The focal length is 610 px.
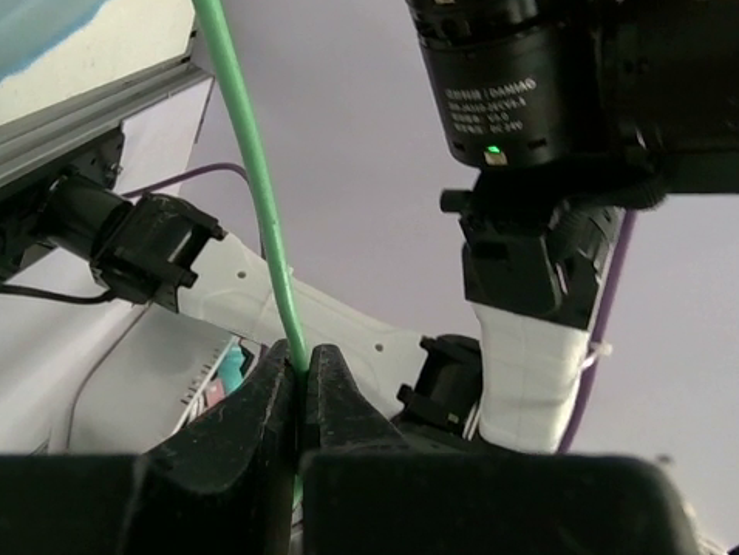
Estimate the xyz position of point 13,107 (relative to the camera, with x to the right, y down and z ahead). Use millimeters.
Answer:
(-242, -116, 396)

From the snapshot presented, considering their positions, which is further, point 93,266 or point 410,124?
point 410,124

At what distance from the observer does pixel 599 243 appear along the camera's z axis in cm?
25.4

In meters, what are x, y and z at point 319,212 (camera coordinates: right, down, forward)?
(-0.066, -0.084, 0.784)

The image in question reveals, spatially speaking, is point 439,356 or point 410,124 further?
point 410,124

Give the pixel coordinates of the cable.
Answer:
(240,125)

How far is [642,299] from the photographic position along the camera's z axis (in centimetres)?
72.1

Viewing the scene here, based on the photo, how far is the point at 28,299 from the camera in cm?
55.9

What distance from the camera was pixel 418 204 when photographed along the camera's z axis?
745 millimetres

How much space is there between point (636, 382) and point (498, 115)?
2.216 ft

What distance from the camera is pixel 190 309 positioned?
1.544 ft

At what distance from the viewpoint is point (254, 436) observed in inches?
3.35

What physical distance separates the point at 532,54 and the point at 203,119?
2.071ft

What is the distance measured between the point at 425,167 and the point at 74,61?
400 mm

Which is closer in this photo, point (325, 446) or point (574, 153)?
point (325, 446)

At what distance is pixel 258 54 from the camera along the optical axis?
68.8 cm

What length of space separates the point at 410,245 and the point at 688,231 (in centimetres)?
30.8

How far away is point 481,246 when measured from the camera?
0.256 m
